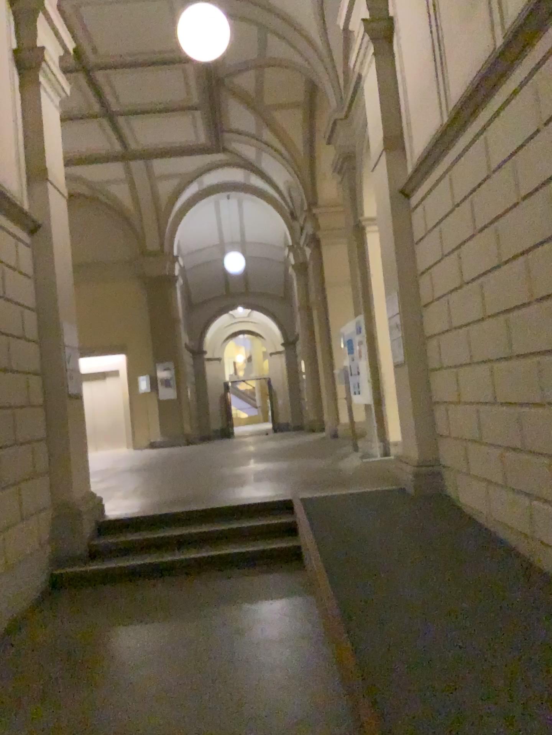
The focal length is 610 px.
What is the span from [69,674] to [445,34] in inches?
186

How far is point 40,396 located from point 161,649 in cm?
241

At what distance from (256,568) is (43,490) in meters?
1.77

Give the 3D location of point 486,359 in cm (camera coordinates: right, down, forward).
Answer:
(144, 0, 418)

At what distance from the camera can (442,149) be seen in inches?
182

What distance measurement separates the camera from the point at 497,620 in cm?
290

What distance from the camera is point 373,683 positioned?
2580 mm

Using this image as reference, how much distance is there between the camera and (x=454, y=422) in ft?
16.4

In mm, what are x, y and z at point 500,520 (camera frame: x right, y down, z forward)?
(1496, 1064, 4074)

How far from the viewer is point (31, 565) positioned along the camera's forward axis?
4.43 meters

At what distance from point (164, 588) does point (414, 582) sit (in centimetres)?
192

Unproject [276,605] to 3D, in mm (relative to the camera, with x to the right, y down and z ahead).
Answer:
(8, 1542, 3838)

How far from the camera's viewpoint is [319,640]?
325 centimetres

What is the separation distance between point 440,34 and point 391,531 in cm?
361

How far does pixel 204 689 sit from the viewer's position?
287 cm

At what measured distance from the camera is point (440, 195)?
4.77m

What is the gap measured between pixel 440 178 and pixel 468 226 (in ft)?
2.29

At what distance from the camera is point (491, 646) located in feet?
8.80
